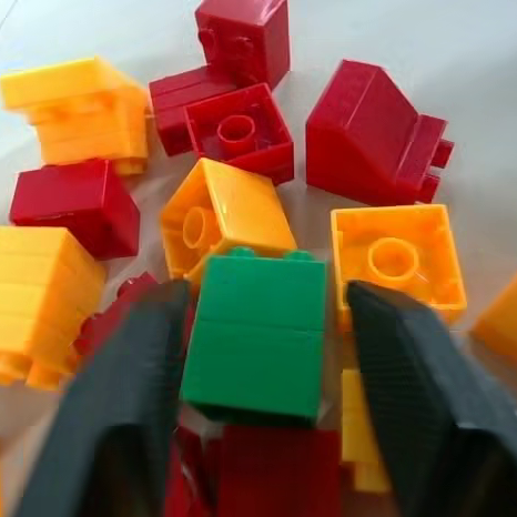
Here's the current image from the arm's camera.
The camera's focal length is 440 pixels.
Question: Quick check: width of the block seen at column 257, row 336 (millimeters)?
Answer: approx. 29 mm

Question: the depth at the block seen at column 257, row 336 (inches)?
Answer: approx. 3.8 in

